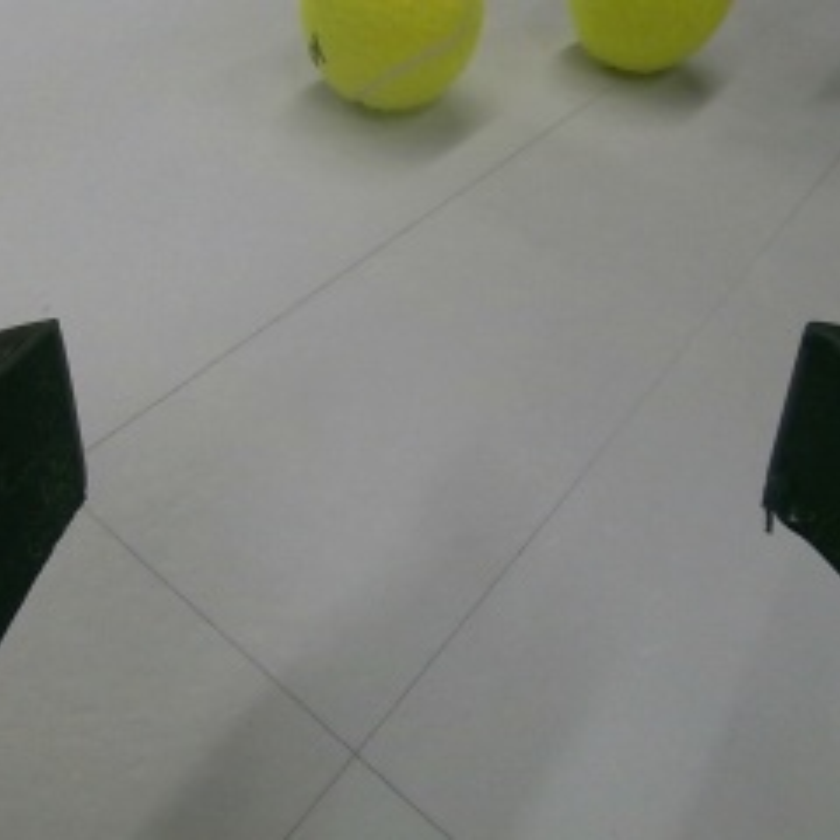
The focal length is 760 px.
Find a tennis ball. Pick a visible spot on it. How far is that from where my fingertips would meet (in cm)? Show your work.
Where the fingertips would meet: at (410, 387), depth ~ 10.8 cm
Tennis ball: at (390, 47), depth ~ 25.4 cm
Forward = object depth - fingertip depth = 25.4 - 10.8 = 14.6 cm
Right of the fingertips ~ 0.0 cm
Down from the fingertips ~ -12.1 cm
Distance = sqrt(forward**2 + right**2 + down**2) = sqrt(14.6**2 + 0.0**2 + (-12.1)**2) = 19.0 cm
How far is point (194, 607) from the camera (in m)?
0.154
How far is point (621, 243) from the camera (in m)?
0.250
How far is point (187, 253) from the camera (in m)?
0.228
